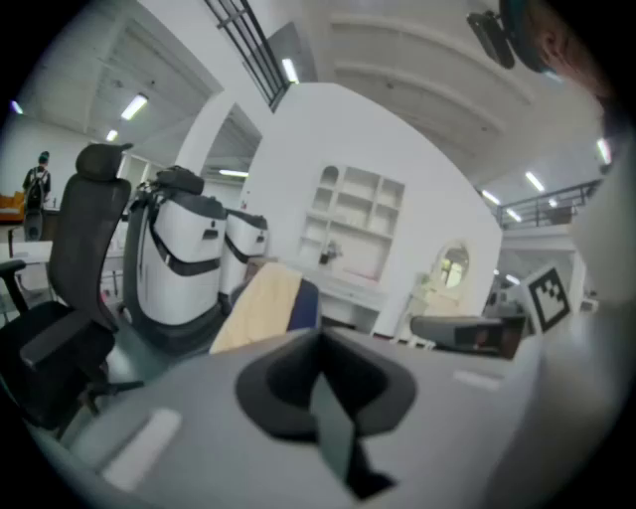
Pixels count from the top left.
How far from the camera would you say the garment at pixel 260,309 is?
Maybe 58.6 cm.
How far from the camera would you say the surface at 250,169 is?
Maybe 187.3 cm.
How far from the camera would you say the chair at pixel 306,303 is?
Maybe 58.7 cm.
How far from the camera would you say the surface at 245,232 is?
Maybe 132.5 cm.
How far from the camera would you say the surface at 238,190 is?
Maybe 392.6 cm.
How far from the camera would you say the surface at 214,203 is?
Maybe 84.4 cm.
